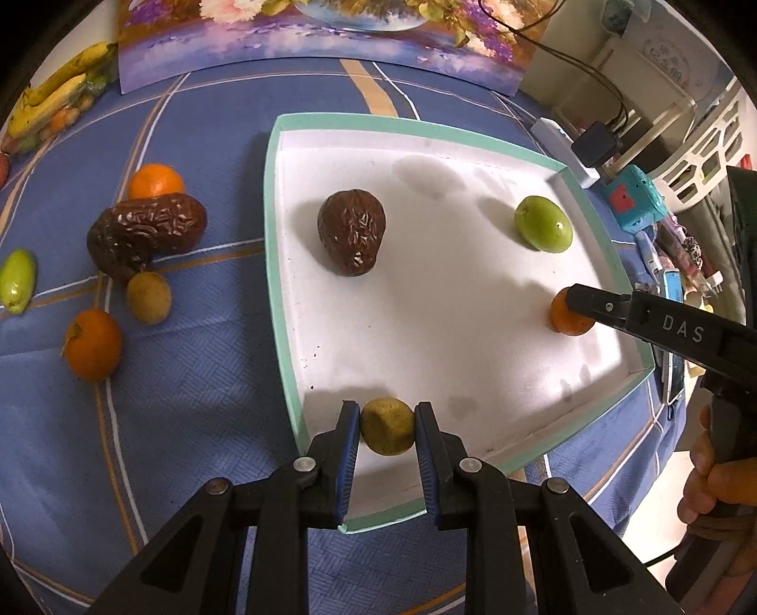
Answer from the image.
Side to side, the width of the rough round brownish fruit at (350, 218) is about 3.2 centimetres.
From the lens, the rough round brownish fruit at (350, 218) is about 12.5 centimetres away.
